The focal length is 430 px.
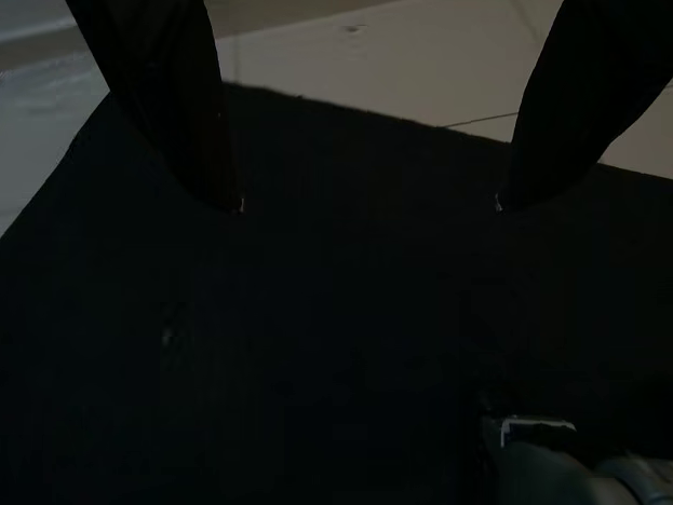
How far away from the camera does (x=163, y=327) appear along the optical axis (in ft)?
2.087

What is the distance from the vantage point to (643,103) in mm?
73

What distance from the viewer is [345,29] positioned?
35.82 inches

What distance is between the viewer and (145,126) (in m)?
0.075

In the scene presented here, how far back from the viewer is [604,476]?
11.97 inches

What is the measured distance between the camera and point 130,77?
66 millimetres

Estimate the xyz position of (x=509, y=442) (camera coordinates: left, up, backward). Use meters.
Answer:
(-0.190, -0.210, -0.462)

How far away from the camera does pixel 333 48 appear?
0.889 metres

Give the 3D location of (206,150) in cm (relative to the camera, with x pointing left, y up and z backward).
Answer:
(2.5, 2.0, -8.4)

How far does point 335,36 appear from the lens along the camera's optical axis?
2.964 feet

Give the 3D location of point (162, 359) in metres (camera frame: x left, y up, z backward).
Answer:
(0.257, -0.159, -0.622)

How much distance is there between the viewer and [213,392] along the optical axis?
589 millimetres
